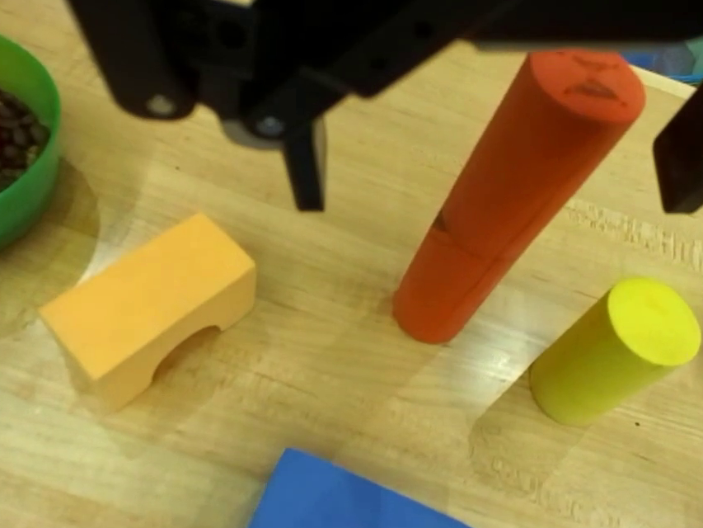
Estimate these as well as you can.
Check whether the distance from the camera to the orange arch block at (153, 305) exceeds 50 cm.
No
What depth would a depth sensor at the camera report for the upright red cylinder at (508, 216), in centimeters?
About 23.6 cm
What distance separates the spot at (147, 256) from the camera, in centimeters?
About 28.8 cm
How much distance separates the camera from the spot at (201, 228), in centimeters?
About 30.3 cm
